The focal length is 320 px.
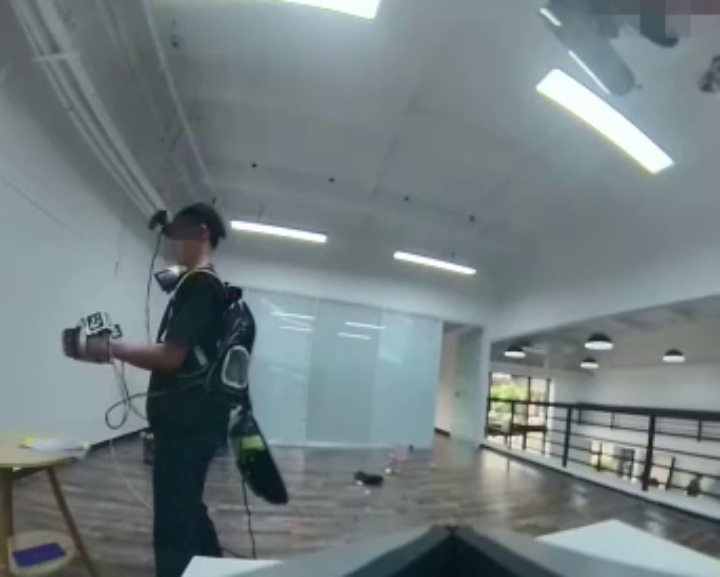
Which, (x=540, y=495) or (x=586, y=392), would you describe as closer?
(x=540, y=495)

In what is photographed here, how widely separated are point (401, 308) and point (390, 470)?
2542 millimetres

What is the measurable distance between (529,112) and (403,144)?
131.0 centimetres

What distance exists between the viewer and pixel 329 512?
2004mm

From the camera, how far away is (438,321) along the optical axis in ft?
16.689

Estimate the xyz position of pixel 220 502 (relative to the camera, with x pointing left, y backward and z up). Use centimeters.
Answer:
(115.6, -207.2, -151.2)

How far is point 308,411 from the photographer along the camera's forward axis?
14.352 feet

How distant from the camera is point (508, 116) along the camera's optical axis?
2747 millimetres

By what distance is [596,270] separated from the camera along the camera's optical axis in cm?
326.1

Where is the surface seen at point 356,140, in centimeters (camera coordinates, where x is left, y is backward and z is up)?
(7.6, -350.3, 157.9)

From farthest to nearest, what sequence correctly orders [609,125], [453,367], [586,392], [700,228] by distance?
[453,367] > [586,392] > [700,228] > [609,125]

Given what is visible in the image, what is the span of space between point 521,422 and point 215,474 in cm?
419.1

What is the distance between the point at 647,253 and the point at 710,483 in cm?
255.6

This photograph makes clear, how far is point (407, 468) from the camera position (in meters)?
3.242

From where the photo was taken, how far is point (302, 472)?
298.2cm

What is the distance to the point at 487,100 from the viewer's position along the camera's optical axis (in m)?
2.648

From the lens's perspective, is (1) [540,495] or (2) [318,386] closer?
(1) [540,495]
